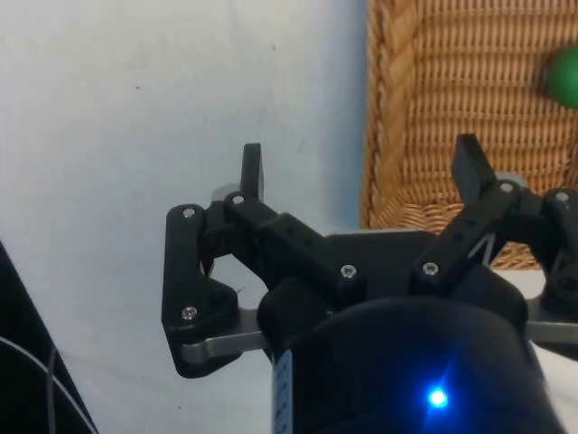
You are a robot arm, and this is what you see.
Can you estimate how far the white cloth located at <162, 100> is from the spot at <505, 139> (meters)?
0.27
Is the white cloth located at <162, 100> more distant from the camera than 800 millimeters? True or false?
False.
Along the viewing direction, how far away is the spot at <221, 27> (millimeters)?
404
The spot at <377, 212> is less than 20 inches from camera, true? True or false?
True.
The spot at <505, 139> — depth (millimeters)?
422
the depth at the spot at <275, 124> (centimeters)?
45
